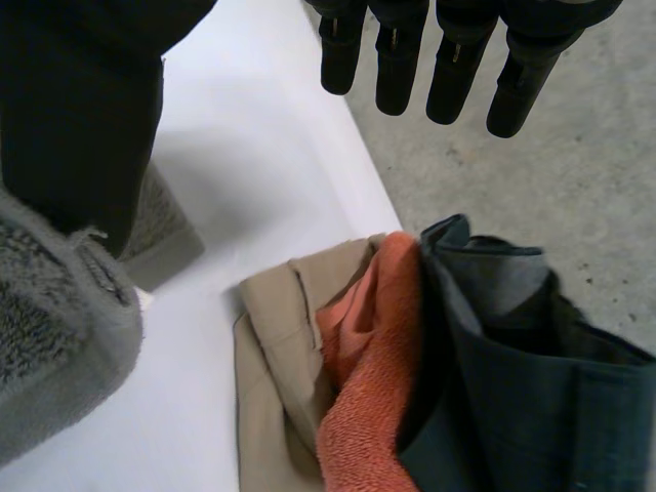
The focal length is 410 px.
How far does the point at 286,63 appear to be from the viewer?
0.426m

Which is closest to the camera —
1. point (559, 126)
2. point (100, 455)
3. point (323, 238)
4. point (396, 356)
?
point (100, 455)

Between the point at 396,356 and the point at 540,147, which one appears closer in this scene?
the point at 396,356

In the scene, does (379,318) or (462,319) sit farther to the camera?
(379,318)

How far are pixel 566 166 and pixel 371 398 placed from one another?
452 millimetres

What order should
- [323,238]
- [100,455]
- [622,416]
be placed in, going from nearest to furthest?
[622,416] → [100,455] → [323,238]

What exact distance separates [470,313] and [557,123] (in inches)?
15.64

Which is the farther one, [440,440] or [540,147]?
[540,147]

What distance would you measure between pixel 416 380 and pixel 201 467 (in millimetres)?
111

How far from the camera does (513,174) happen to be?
1.717 feet

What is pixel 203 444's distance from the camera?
0.195 meters

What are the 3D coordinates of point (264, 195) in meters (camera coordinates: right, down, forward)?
(-0.045, -0.036, 0.308)

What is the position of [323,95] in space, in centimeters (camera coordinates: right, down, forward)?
(-0.1, -18.0, 49.4)

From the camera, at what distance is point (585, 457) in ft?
0.409

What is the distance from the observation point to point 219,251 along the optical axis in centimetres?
24.7

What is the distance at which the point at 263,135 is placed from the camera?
0.335 m

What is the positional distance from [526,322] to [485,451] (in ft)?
0.260

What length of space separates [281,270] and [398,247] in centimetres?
10.2

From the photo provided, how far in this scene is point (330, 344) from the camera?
22.6 centimetres

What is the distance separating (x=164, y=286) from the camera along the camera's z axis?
205 millimetres

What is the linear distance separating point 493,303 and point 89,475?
0.633 ft

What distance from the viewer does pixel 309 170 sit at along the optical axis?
38.8 cm

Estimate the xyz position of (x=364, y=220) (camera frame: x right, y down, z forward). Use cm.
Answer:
(4.7, -2.5, 47.3)
